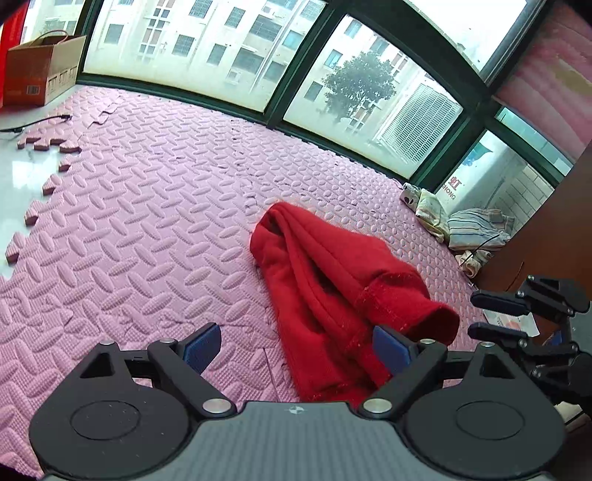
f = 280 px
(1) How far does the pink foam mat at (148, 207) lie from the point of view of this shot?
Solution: 28.7 cm
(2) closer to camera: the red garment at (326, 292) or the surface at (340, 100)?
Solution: the red garment at (326, 292)
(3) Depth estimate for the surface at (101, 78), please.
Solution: 45.1 cm
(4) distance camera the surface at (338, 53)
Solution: 58.3 cm
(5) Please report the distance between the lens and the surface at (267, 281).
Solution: 28.7 cm
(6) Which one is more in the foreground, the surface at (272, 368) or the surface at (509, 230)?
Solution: the surface at (272, 368)
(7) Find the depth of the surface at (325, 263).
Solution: 23.9 cm
